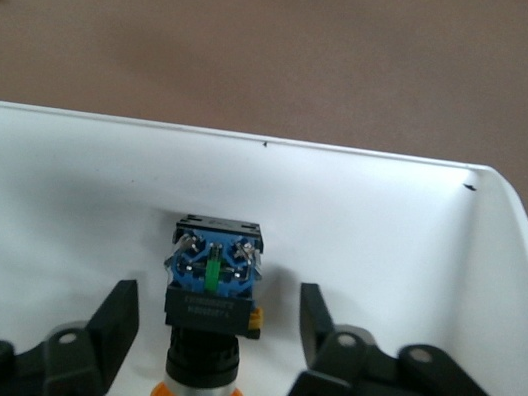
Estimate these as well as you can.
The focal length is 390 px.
The yellow button located at 211,292 closer than 5 centimetres to the fingertips? Yes or no? yes
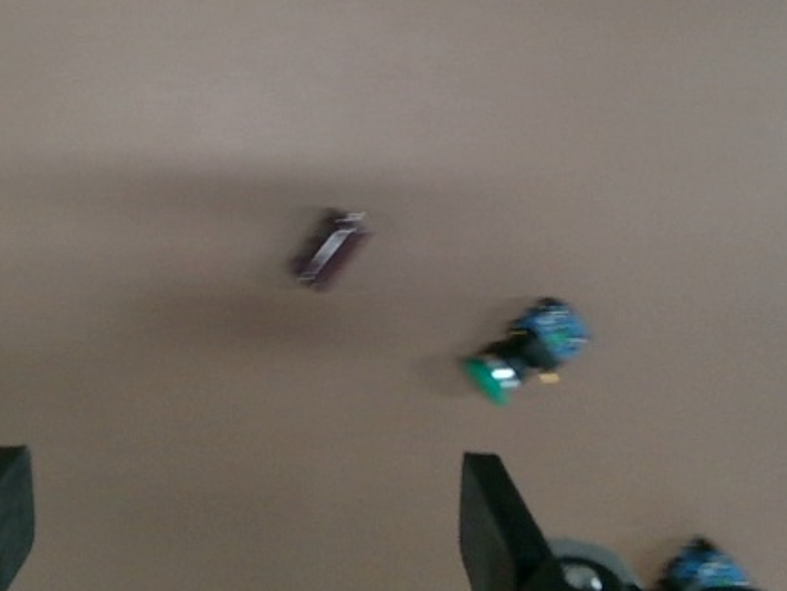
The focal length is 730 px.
The green-capped switch located at 523,346 closer than 20 centimetres to the fingertips? Yes or no? no
